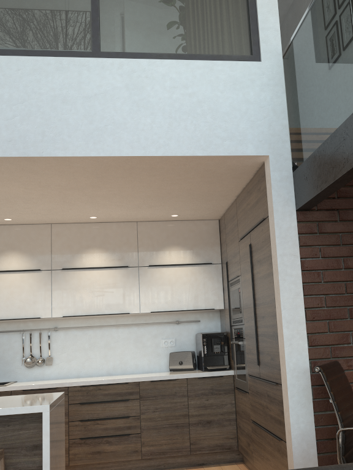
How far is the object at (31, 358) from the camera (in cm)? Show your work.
Edges: (39, 331), (39, 366)
Actual span ≈ 35.2 cm
Span in pixels = 366 − 331 = 35 px
Focal length ≈ 540 px
Distance from the camera = focal length × actual span / span in pixels = 540 × 35.2 / 35 = 543.1 cm
